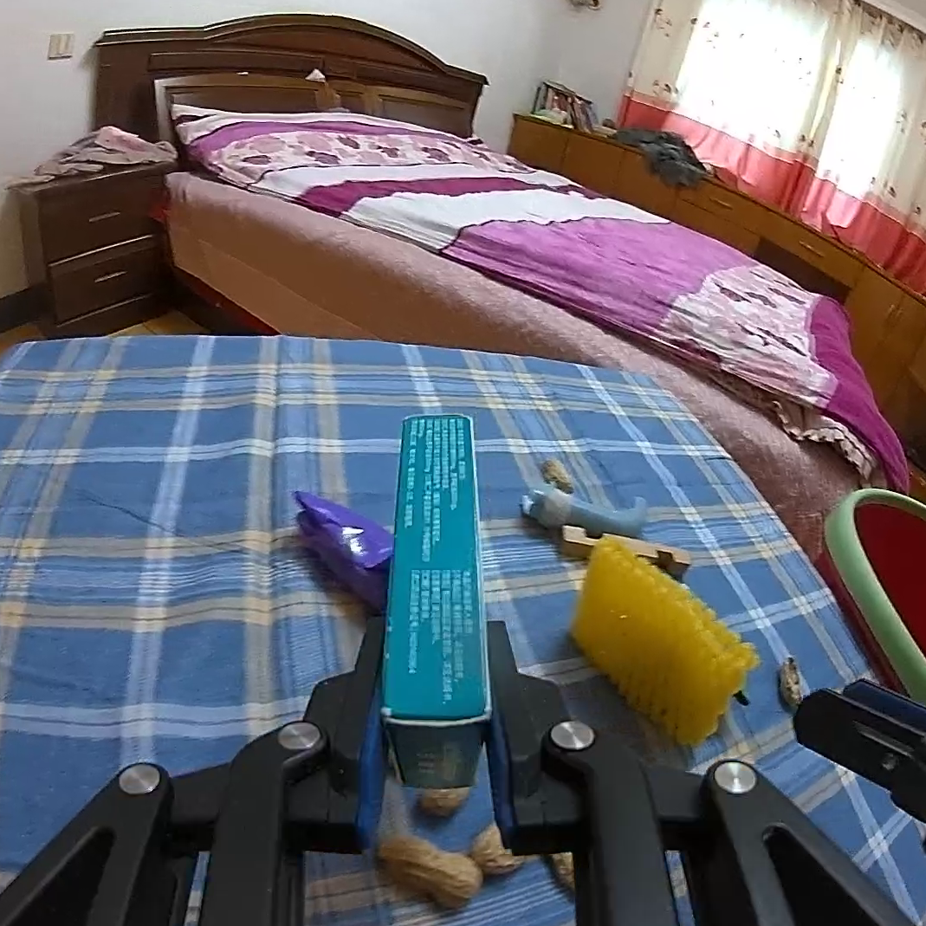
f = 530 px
(1) Measured side to side, is the long teal box larger than 0.009 m? Write 1 for yes and 0 for no.
Solution: 1
(2) Order the nightstand and the blue plaid table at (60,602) by distance to the camera: which is closest?
Solution: blue plaid table
(3) Along the viewing direction, how far away is the purple cover in m? Digits only.
Solution: 0.909
(4) Can you measure the blue plaid table to the nightstand at (95,245) in m? Digits only.
Solution: 1.517
(5) Give me the range from the camera to the long teal box. (in m) Digits only.
Solution: 0.114
